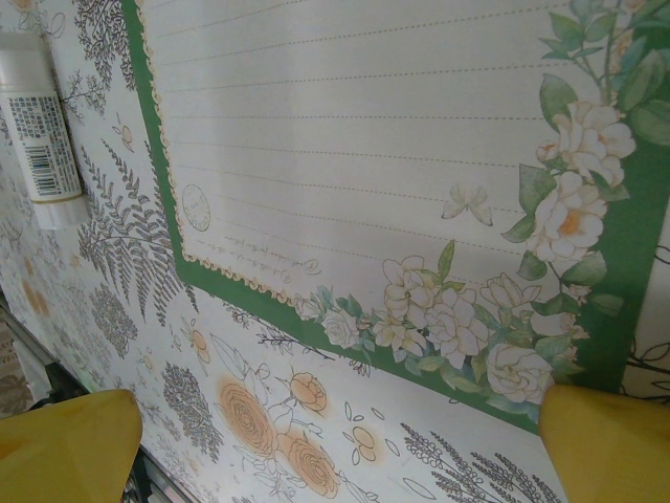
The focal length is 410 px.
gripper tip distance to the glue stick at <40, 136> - 21.4 centimeters.
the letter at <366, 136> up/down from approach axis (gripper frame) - Up by 5.4 centimeters.
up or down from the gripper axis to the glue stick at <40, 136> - Up.
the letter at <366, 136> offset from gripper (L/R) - Right by 0.6 centimeters.
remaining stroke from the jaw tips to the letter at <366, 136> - 3.4 centimeters.
